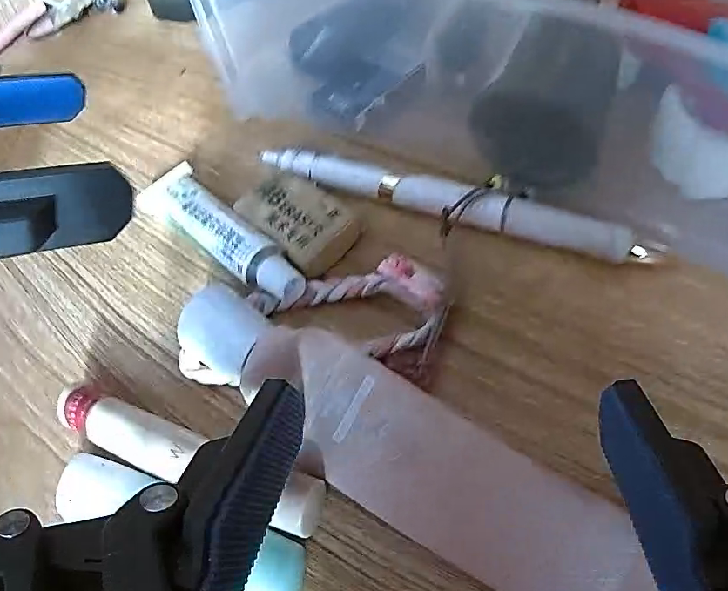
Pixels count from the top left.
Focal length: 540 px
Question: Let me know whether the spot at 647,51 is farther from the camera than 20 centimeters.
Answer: no

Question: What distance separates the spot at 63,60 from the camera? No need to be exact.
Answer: about 31 centimeters

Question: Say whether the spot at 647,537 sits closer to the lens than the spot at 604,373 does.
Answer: yes

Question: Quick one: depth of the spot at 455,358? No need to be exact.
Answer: about 14 centimeters

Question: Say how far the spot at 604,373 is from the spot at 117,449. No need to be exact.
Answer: about 13 centimeters

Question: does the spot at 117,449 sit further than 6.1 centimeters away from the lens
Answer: yes

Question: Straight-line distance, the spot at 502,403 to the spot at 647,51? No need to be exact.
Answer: about 9 centimeters

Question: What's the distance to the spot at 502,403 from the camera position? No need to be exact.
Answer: about 13 centimeters

